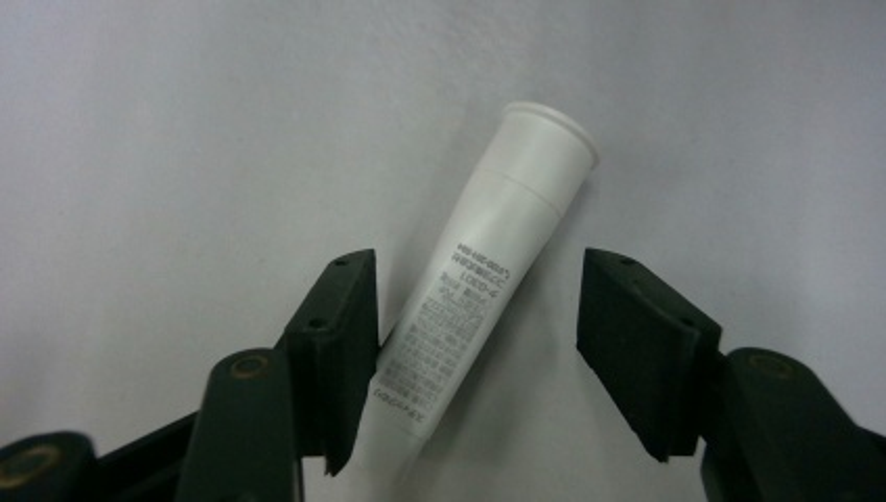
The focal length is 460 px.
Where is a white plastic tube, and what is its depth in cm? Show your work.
Pixel: (540, 160)
Edges: (423, 275), (501, 315)
Apparent size = √((501 − 423)² + (315 − 275)²) = 88 px
Actual size ≈ 2.1 cm
Distance from the camera = focal length × actual size ÷ apparent size = 460 × 2.1 ÷ 88 = 11.0 cm
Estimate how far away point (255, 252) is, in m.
0.131
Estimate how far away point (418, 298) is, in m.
0.108
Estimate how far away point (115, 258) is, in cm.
13.3
